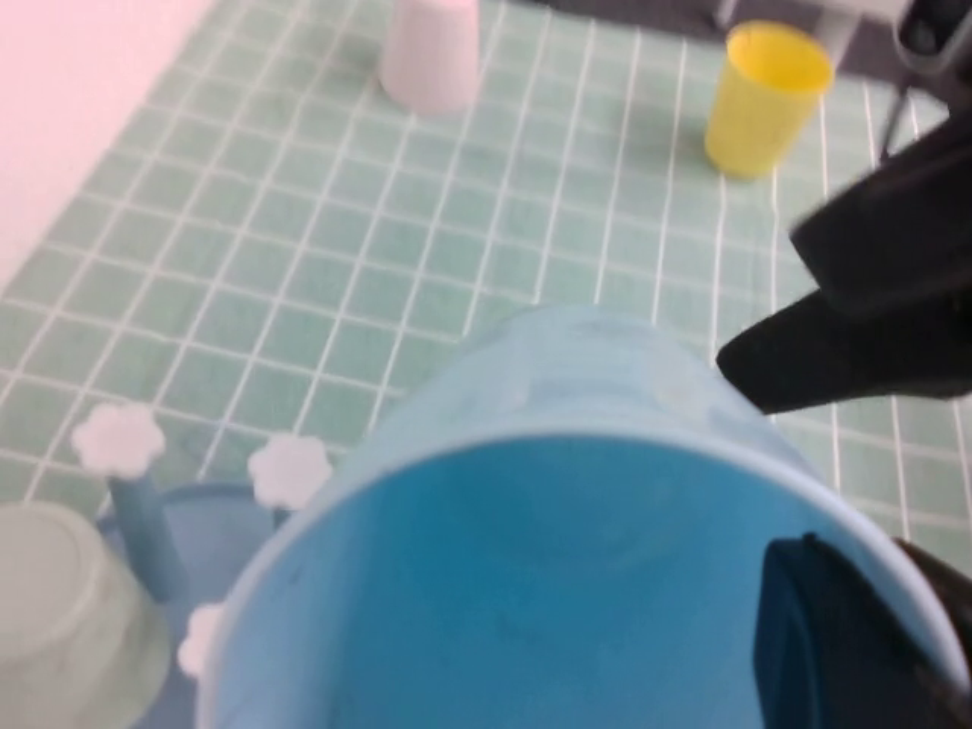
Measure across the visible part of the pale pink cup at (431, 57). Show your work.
Physical size ~ 7.4 cm
Edges: (380, 57), (477, 57)
Size in pixels = 477 - 380 = 97 px
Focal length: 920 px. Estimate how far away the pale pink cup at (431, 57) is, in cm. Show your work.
Distance = focal length * physical size / size in pixels = 920 * 7.4 / 97 = 70.2 cm
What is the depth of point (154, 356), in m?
0.536
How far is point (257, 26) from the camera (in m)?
0.741
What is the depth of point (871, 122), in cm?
78.8
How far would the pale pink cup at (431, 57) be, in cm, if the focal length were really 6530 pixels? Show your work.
Distance = focal length * physical size / size in pixels = 6530 * 7.4 / 97 = 498.2 cm
